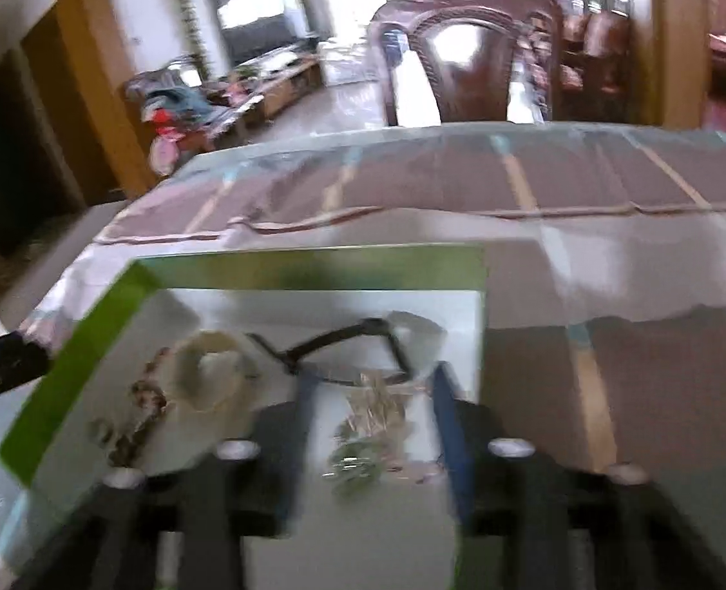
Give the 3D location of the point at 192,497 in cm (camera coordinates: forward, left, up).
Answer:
(6.6, 3.4, -4.0)

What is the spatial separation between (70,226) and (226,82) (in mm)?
2081

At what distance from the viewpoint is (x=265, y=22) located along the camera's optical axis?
384.9cm

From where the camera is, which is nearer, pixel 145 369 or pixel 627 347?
pixel 627 347

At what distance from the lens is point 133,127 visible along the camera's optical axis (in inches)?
101.20

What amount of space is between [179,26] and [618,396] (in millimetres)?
4116

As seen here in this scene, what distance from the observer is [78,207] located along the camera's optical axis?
330.6 centimetres

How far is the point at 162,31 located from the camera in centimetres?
265.3

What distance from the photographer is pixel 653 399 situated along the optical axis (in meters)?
0.180

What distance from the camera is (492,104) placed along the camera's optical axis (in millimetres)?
747

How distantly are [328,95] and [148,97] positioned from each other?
2099mm

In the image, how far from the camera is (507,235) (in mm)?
308

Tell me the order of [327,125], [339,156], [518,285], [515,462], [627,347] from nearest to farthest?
1. [515,462]
2. [627,347]
3. [518,285]
4. [339,156]
5. [327,125]

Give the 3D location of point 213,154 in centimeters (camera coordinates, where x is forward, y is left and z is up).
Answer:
(69.4, 29.0, 26.7)

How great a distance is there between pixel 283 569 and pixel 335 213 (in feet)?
1.101

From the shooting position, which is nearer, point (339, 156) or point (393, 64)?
point (339, 156)

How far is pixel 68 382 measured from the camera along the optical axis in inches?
8.91
